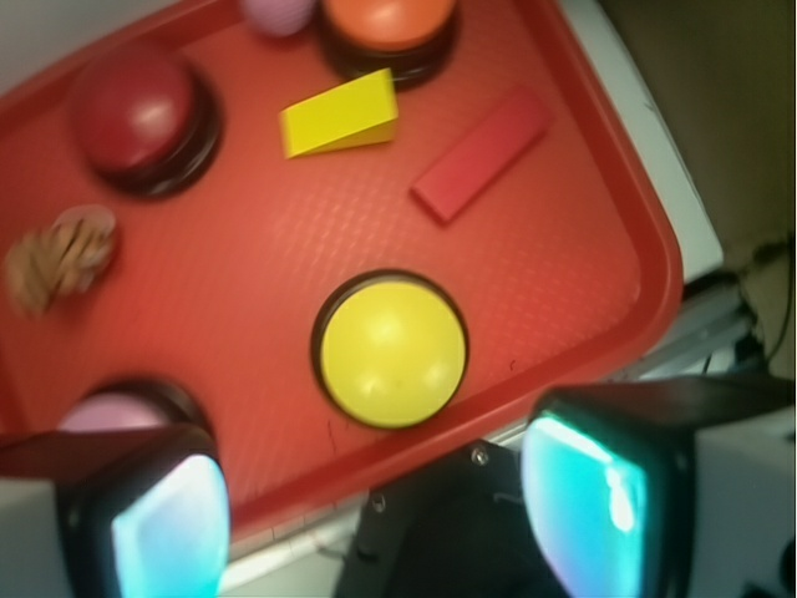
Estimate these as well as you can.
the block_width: 2.9 cm
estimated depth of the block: 23.8 cm
